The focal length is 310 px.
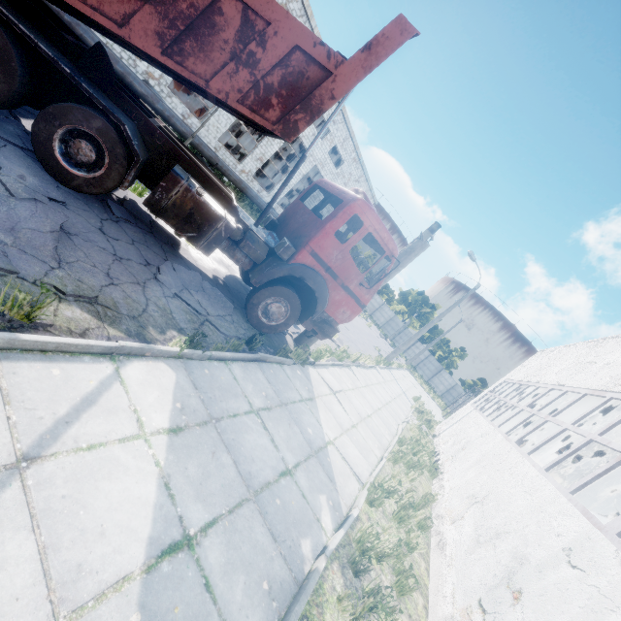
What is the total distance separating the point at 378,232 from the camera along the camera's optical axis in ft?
22.1

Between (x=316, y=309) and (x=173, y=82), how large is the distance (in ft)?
72.4

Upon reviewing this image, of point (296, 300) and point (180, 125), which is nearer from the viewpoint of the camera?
point (296, 300)

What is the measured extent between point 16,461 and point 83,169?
4762 millimetres

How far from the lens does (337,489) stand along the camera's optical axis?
5180mm

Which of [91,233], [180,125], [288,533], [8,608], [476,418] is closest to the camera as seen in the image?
[8,608]

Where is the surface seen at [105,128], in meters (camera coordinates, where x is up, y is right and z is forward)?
(2.78, -3.14, 4.75)

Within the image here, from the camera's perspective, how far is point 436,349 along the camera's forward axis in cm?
5997

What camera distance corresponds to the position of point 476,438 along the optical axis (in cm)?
1135

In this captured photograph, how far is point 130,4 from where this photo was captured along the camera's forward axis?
13.3 feet

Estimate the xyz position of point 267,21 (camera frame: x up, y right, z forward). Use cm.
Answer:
(417, -62, 449)

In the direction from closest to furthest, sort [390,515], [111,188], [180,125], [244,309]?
[111,188]
[390,515]
[244,309]
[180,125]

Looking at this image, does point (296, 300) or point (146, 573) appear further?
point (296, 300)

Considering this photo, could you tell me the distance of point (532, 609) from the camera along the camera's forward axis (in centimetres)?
359

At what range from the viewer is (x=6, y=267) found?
10.1ft

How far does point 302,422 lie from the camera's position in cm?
589

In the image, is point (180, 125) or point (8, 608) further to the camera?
point (180, 125)

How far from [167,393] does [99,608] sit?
1979 millimetres

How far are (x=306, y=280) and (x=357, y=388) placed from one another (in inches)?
234

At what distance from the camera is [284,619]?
2775 millimetres

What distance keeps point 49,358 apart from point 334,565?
155 inches

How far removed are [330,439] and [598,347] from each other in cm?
1088

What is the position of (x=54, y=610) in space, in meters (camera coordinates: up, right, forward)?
(-1.72, -1.47, 1.78)
